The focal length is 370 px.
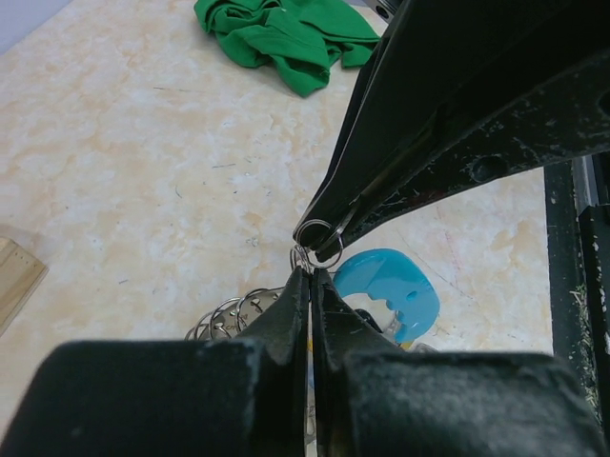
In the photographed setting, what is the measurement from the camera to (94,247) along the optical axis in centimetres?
34.2

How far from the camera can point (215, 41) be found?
524 millimetres

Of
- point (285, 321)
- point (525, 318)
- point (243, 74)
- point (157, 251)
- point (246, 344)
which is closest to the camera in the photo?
point (246, 344)

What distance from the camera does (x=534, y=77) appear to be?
7.0cm

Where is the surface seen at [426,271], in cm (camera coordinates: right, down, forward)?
(10.4, 3.8, 33.2)

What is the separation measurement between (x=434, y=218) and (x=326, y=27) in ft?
0.98

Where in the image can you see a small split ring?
(320, 244)

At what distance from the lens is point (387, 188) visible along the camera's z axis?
0.368ft

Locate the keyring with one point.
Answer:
[302, 257]

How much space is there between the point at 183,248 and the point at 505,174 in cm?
30.1

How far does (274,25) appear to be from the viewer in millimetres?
436

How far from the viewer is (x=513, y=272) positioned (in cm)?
33.2

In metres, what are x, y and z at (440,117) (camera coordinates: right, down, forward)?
(0.032, -0.028, 0.092)

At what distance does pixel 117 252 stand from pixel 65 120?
0.688ft

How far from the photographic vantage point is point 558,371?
0.107 ft

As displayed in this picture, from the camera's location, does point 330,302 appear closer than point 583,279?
Yes

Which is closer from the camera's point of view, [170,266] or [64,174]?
[170,266]

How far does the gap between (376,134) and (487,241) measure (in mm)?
292

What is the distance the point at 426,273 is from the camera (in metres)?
0.33
